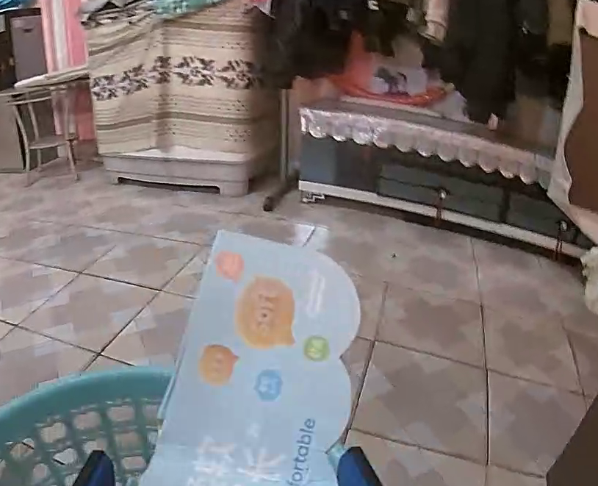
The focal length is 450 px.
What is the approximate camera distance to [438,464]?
772mm

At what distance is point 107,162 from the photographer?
199.4cm

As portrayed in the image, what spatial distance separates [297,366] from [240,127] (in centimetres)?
175.3

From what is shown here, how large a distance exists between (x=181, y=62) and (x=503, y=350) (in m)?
1.524

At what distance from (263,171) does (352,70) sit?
62.6 centimetres

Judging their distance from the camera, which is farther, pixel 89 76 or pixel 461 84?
pixel 89 76

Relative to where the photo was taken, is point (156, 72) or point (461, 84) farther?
point (156, 72)

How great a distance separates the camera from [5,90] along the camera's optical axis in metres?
2.166

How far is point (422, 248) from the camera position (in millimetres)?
1613

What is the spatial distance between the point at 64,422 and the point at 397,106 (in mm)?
1916

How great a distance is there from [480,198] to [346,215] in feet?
1.783

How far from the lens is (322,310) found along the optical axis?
136 mm

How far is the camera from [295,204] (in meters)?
1.873

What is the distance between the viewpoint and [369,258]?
4.903 ft

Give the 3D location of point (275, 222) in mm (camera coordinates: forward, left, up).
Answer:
(1703, 88, 77)

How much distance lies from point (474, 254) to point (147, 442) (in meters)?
1.550

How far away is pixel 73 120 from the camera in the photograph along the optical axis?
2.324 metres

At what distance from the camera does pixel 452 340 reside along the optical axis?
1.134 metres

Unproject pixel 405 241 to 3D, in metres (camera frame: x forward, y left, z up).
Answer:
(1.645, -0.391, 0.015)

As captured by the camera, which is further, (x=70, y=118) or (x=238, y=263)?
(x=70, y=118)

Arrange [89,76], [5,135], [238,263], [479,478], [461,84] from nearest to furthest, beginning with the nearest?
1. [238,263]
2. [479,478]
3. [461,84]
4. [89,76]
5. [5,135]

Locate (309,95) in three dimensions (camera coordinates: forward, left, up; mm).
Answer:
(1945, -63, 658)

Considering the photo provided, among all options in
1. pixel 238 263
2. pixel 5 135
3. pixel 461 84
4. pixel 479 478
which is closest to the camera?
pixel 238 263
